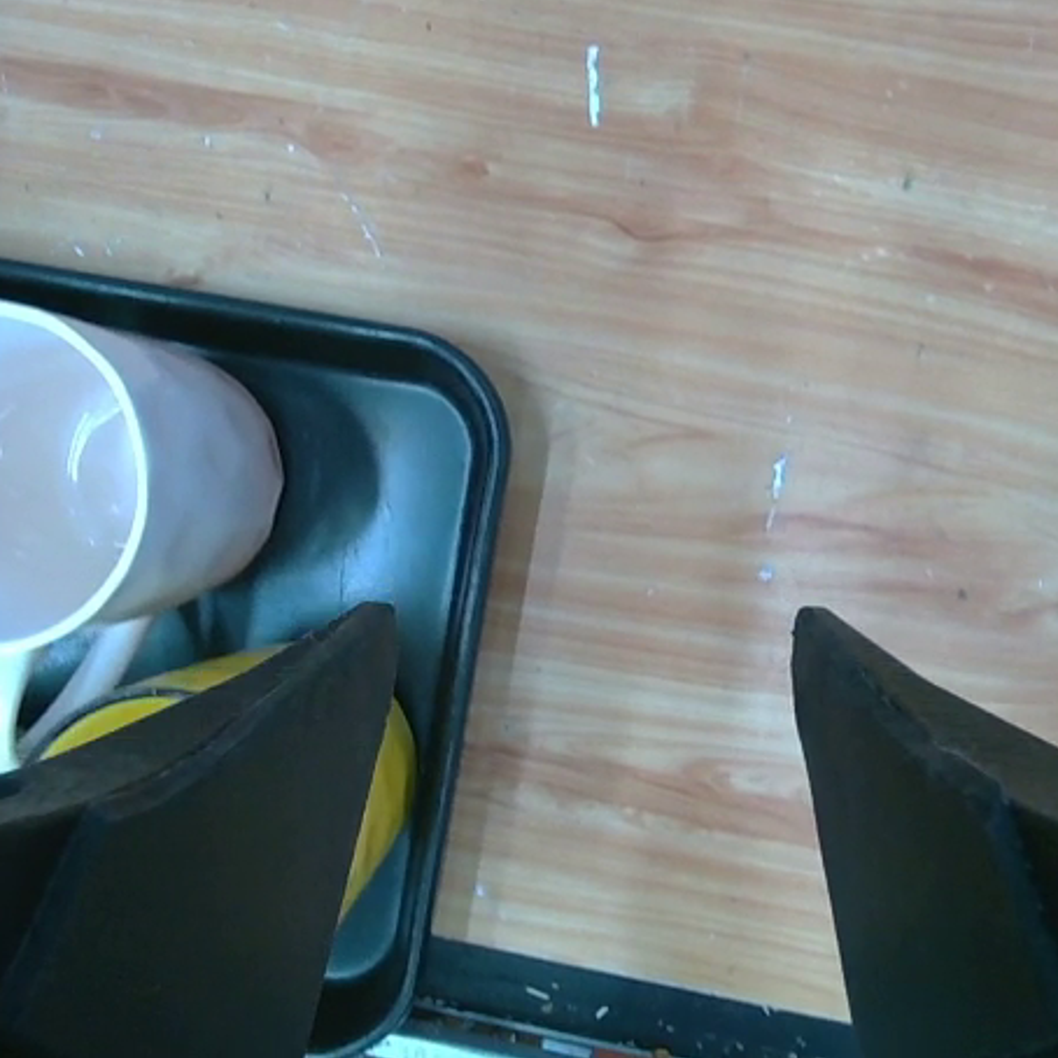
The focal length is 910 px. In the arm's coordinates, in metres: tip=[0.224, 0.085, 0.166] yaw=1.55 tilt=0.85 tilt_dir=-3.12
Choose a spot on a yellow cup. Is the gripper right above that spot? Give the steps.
Yellow cup: at (390, 798)
Going straight down, the gripper lands at: (631, 564)
Gap right in the picture ≈ -0.072 m
Gap up in the picture ≈ -0.071 m
Picture right, in the arm's axes = (cos(yaw), sin(yaw)) = (cos(1.55), sin(1.55)) = (0.021, 1.000)
Picture up, in the arm's axes = (-sin(yaw), cos(yaw)) = (-1.000, 0.021)
Move = gap right × picture right + gap up × picture up = -0.072 × (0.021, 1.000) + (-0.071) × (-1.000, 0.021) = (0.069, -0.073) m
Goal = tip + move = (0.224, 0.085) + (0.069, -0.073) = (0.293, 0.012) m
Length of the move = √(0.069² + (-0.073)²) = 0.100 m
Lined up (within 0.02 m)? 0.100 ≥ 0.02, so no
